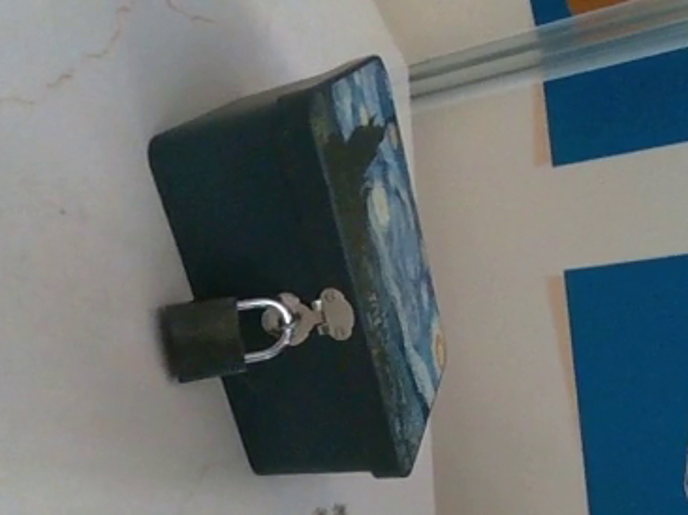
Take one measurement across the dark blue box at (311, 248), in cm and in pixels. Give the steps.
True size ≈ 17.1 cm
Opposite edges: (260, 95), (387, 476)
Size in pixels = √((387 − 260)² + (476 − 95)²) = 402 px
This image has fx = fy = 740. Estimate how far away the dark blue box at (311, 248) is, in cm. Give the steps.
Depth = focal length × true size / size in pixels = 740 × 17.1 / 402 = 31.5 cm
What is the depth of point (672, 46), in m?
0.72
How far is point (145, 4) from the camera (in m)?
0.32
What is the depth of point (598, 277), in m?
0.71
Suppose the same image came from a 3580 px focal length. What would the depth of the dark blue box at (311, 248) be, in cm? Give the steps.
Depth = focal length × true size / size in pixels = 3580 × 17.1 / 402 = 152.3 cm
